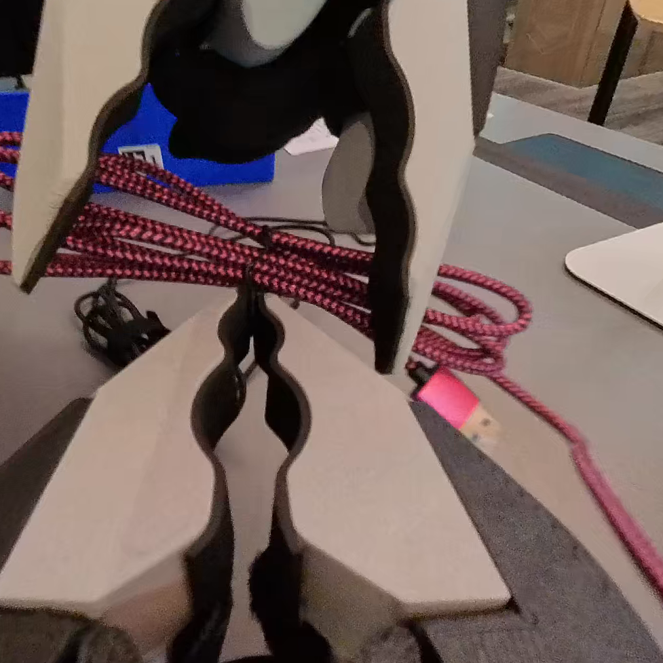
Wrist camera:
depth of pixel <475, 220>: 20 inches.
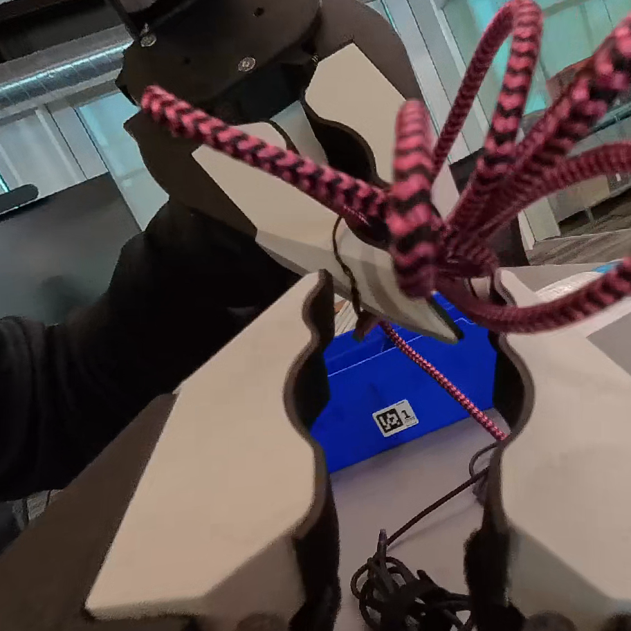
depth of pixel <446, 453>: 20 inches.
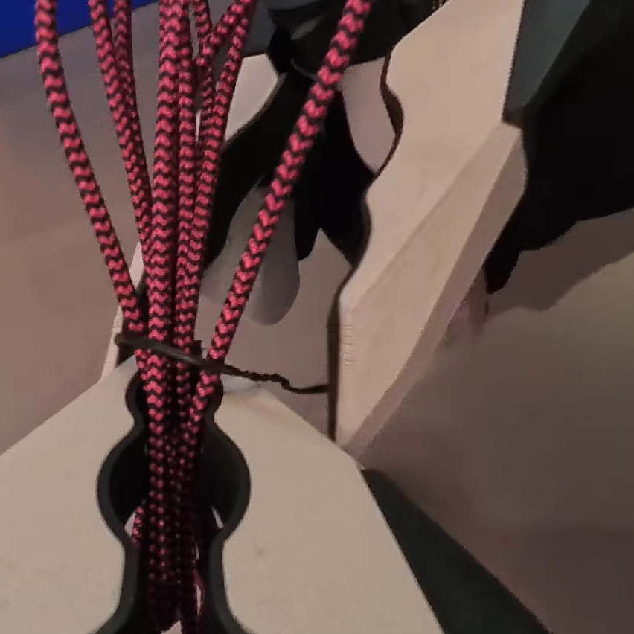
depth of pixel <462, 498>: 13 inches.
